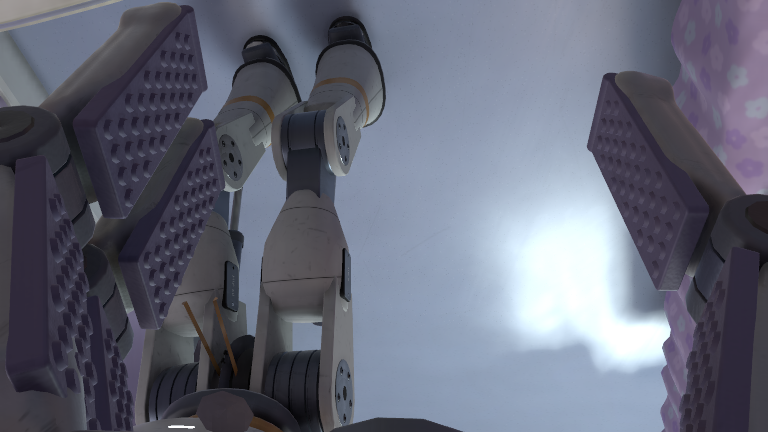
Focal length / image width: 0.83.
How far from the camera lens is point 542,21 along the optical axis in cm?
115.0

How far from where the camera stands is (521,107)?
1.263 m

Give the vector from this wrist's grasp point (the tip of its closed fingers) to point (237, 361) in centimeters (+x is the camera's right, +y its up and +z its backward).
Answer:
(-17.1, -18.3, -60.0)

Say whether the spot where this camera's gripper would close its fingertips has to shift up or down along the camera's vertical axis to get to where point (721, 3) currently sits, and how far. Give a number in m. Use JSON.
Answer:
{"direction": "up", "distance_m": 0.237}

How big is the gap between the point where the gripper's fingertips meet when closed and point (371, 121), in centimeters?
104.8

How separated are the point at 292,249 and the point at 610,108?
0.641 m

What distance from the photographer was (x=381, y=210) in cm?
145.4

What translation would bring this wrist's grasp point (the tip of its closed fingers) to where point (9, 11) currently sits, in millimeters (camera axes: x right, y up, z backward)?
(-238, 112, -270)

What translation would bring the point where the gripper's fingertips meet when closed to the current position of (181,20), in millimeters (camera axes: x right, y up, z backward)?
(-42, 21, 8)

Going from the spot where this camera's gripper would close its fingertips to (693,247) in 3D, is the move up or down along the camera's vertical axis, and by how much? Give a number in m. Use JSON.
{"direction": "down", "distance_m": 0.022}

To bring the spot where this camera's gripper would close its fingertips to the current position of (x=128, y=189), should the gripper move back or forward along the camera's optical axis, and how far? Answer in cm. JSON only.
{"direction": "back", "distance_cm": 2.9}

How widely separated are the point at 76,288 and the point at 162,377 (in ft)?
2.409

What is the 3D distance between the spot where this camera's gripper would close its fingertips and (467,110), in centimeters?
117.1

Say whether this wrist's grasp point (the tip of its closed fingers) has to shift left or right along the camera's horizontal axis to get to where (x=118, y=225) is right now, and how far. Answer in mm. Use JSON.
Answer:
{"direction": "left", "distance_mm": 50}

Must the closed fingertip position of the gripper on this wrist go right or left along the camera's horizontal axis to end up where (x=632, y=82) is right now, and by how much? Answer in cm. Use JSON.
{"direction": "right", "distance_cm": 4.6}

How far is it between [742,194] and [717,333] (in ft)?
0.105

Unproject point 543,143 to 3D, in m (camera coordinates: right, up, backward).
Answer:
(0.327, 0.148, -1.313)

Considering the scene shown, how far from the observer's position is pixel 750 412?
6.9 cm

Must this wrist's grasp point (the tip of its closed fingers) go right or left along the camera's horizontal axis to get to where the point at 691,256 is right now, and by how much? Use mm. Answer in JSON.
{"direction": "right", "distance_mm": 46}

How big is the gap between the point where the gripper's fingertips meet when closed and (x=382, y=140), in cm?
121.1
